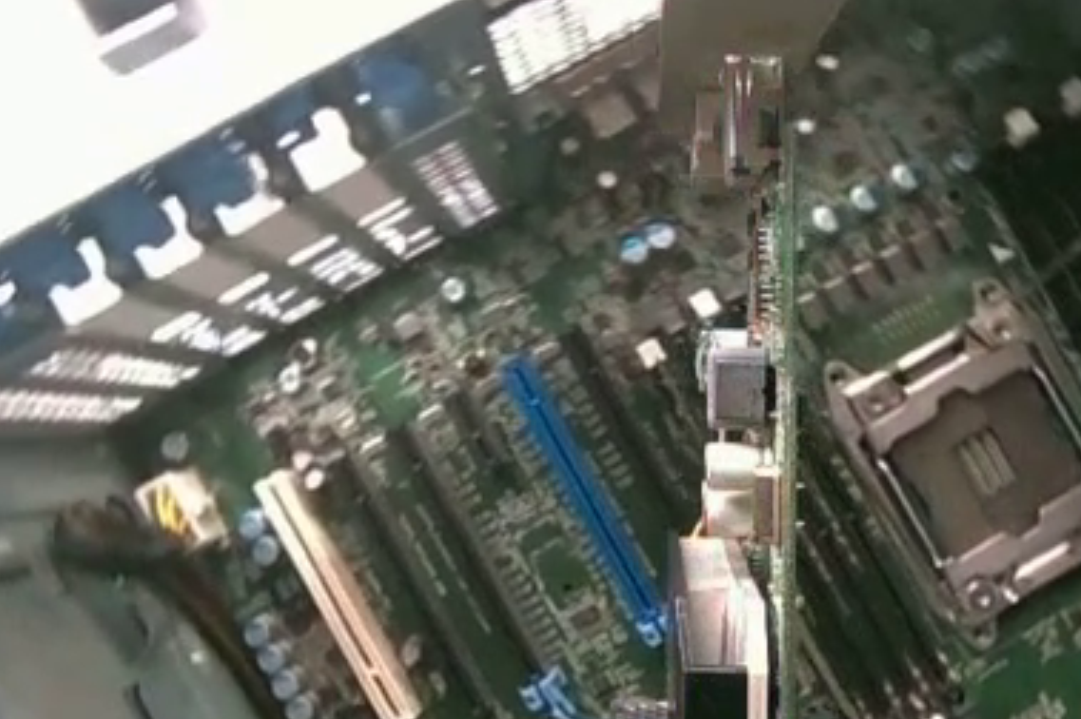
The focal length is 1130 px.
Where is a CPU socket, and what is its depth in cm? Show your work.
Position in the image: (959, 435)
Edge pixels: (918, 349), (1057, 578)
Size in pixels = √((1057 − 918)² + (578 − 349)²) = 268 px
Actual size ≈ 8.4 cm
Depth = focal length × actual size / size in pixels = 1130 × 8.4 / 268 = 35.4 cm
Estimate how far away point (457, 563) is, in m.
0.350
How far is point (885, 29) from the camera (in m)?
0.362
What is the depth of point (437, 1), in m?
0.208
